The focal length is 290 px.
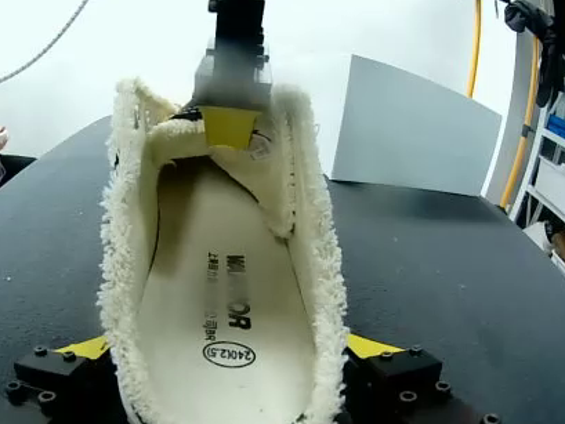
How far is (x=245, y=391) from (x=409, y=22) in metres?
1.767

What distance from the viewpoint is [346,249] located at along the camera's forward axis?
0.205 metres

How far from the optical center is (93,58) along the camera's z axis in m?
1.103

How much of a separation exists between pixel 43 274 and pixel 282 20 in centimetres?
140.0

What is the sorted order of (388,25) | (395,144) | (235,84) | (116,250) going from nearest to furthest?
(116,250)
(235,84)
(395,144)
(388,25)

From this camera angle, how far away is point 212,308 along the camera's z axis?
0.102 meters

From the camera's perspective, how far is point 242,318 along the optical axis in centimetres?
10.1

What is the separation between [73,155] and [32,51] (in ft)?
4.844

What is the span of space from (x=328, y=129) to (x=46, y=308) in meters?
0.315

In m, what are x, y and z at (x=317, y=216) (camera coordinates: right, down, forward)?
(0.012, 0.001, 0.098)

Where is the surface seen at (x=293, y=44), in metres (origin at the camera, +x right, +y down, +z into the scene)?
(0.083, -0.789, 1.221)

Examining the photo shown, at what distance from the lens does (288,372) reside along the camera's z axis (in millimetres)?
80

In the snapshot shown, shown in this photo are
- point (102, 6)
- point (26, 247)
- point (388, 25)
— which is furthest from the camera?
point (388, 25)

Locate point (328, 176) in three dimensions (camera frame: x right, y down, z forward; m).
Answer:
(0.052, -0.041, 0.327)

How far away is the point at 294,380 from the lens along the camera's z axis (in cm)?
7.7

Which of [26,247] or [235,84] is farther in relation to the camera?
[26,247]

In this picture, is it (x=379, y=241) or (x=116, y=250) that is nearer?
(x=116, y=250)

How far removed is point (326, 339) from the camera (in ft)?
0.252

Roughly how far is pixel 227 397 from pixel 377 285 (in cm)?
13.0

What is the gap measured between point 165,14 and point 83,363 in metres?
1.534

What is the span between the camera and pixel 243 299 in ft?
0.361

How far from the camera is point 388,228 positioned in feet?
0.803

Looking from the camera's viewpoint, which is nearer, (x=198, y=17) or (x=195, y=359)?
(x=195, y=359)
